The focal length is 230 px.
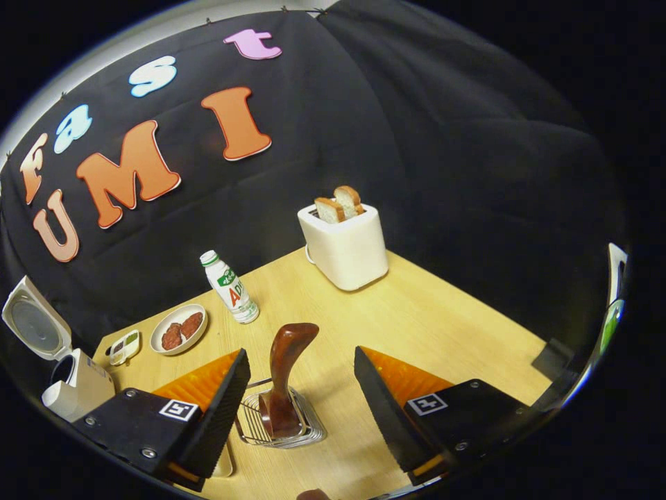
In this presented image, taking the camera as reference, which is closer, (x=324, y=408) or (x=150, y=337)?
(x=324, y=408)

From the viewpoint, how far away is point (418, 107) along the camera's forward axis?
0.55m

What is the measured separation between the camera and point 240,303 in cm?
42.2

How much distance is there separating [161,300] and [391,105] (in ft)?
3.83

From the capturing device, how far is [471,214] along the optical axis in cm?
63.6

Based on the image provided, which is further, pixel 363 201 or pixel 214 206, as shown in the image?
pixel 363 201

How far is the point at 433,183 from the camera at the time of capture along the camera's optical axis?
0.71 meters

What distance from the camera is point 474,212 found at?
621 millimetres

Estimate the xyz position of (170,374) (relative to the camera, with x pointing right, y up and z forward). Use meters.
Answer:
(-0.340, -0.315, 0.313)

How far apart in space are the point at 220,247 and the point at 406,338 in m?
0.62

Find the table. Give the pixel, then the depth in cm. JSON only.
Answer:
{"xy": [440, 326], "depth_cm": 30.4}

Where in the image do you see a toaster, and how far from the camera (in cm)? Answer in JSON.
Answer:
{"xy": [344, 244], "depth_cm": 38.0}

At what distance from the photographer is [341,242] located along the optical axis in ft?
1.24

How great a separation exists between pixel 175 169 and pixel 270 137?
317 mm

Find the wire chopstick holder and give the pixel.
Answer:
(280, 419)

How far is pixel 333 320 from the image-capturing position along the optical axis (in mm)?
391

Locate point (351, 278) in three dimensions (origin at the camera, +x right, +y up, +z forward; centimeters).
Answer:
(3.5, -5.9, 41.5)

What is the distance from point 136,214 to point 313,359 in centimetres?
69.1

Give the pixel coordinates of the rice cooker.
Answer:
(75, 382)

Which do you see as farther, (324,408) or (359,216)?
(359,216)

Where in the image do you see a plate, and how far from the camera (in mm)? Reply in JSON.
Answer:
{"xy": [179, 330], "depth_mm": 453}

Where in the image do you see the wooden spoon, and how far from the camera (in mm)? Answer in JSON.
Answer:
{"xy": [281, 378], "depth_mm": 147}

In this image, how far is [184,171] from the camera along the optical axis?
51.9 centimetres
